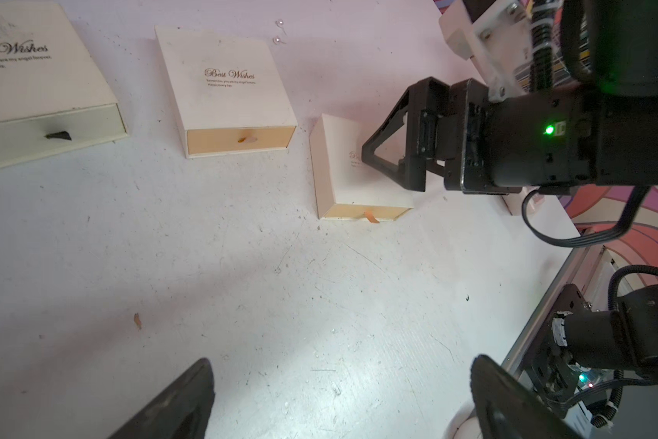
The up/down move of the end effector in its own frame that lines it up with the box @ (235, 113) is 0.071 metres up.
Along the gripper's pointing direction, the box @ (235, 113) lies ahead of the fingertips by 0.161 metres.
The side offset from the fingertips to the box @ (235, 113) works out to 0.083 metres to the left.
